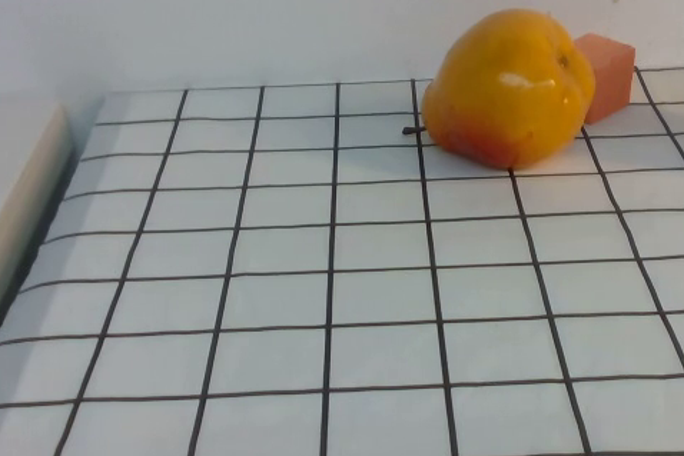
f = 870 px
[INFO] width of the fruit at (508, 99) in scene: 8.0 cm
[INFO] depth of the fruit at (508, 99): 44.4 cm
